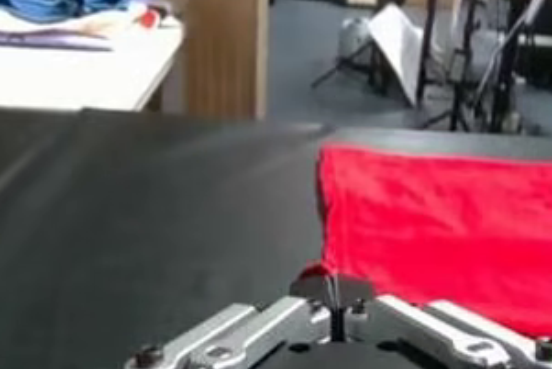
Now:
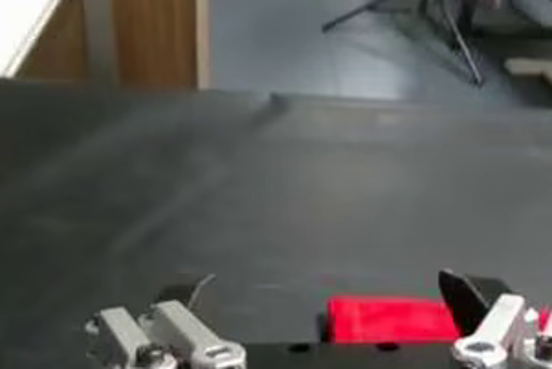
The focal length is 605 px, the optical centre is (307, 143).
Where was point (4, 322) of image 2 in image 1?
[156, 217]
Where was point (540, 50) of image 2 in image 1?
out of view
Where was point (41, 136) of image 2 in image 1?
[165, 139]
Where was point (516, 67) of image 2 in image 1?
hidden
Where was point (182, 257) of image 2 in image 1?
[267, 196]
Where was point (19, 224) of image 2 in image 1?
[157, 177]
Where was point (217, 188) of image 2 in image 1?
[288, 166]
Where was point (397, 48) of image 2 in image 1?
hidden
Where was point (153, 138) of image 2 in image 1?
[241, 142]
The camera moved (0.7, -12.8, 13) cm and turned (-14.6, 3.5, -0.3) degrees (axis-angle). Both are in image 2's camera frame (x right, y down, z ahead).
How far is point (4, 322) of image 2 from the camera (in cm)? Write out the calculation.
Match in image 1: (156, 217)
Lens distortion: small
Corrected for the turn = (156, 217) rotated by (14.6, -3.5, 0.3) degrees = (116, 61)
Parallax in y = 61 - 322 = -261 px
Pixels from centre = 61 - 143 = -82 px
Depth = (focal length * move down - pixels from centre * move ahead) / parallax = (605 * (-12.8) - (-82) * 13) / (-261) = (-7744 - (-1066)) / (-261) = -6678 / (-261) = 25.6 cm
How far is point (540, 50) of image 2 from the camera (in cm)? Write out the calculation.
Match in image 1: out of view, so can't triangulate
Depth ≈ 232.3 cm
